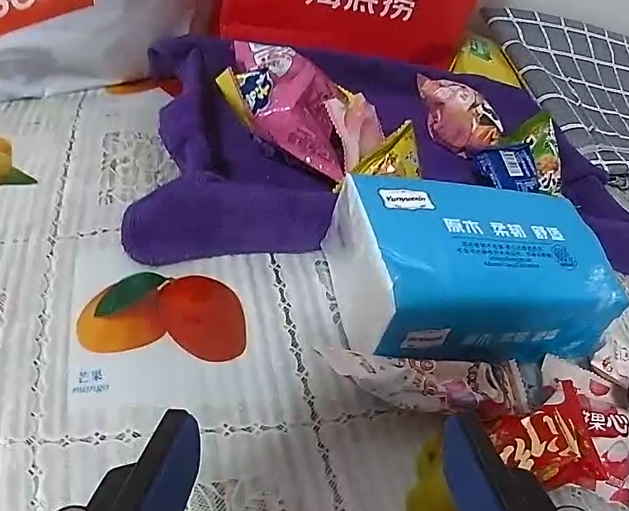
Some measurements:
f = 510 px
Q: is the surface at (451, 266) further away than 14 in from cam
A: no
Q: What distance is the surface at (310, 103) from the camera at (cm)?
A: 31.4 cm
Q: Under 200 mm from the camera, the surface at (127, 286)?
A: no
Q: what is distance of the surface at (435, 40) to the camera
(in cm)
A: 43.3 cm
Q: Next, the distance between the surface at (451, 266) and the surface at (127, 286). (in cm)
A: 15.6 cm
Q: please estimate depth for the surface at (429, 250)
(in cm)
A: 22.3 cm
